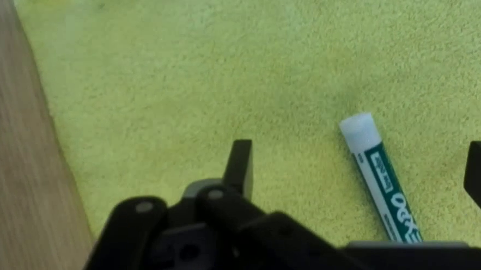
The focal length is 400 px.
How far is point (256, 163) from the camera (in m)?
0.223
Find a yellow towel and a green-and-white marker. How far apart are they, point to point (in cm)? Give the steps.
Yellow towel: at (285, 15), depth ≈ 22.0 cm
Green-and-white marker: at (357, 127), depth ≈ 21.0 cm
Gap across the image ≈ 7.2 cm
Depth gap = 22.0 − 21.0 = 1.0 cm
Distance = √(gap across the image² + depth gap²) = √(7.2² + 1.0²) = 7.3 cm
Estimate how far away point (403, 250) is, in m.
0.095
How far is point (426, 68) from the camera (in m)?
0.227
